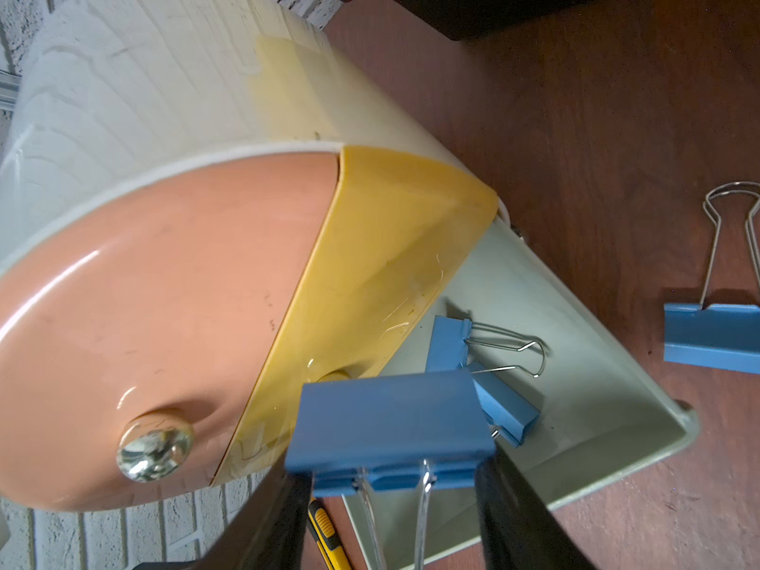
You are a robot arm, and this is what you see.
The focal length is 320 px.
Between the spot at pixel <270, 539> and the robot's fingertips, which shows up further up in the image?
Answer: The robot's fingertips are further up in the image.
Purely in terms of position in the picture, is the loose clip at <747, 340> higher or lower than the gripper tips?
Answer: The loose clip at <747, 340> is higher in the picture.
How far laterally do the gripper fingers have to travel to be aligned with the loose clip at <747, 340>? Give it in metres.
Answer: 0.158 metres to the right, roughly.
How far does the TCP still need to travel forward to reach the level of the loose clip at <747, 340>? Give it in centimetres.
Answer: Roughly 5.6 centimetres ahead of the tips.
